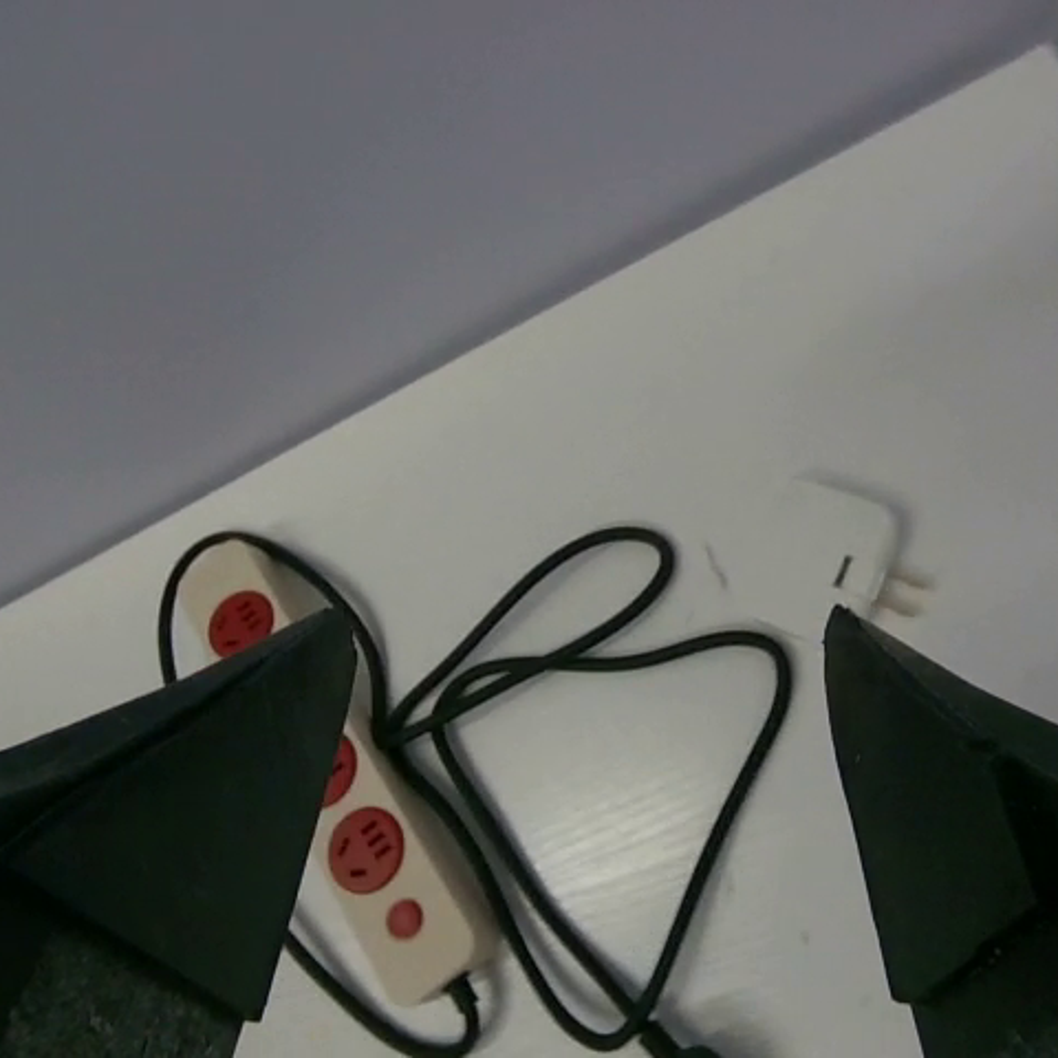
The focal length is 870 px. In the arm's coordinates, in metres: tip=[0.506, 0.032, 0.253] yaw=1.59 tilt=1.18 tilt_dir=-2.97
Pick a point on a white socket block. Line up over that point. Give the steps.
White socket block: at (404, 887)
Spot straight below the gripper: (808, 712)
Error right in the picture: about -0.172 m
Error up in the picture: about -0.074 m
Picture right, in the arm's axes = (cos(yaw), sin(yaw)) = (cos(1.59), sin(1.59)) = (-0.019, 1.000)
Picture up, in the arm's axes = (-sin(yaw), cos(yaw)) = (-1.000, -0.019)
Move = error right * picture right + error up * picture up = -0.172 * (-0.019, 1.000) + (-0.074) * (-1.000, -0.019) = (0.077, -0.171) m
New position = tip + move = (0.506, 0.032) + (0.077, -0.171) = (0.583, -0.139) m
Length of the move = sqrt(0.077^2 + (-0.171)^2) = 0.188 m
Lined up to begin with (within 0.02 m)? 0.188 >= 0.02, so no
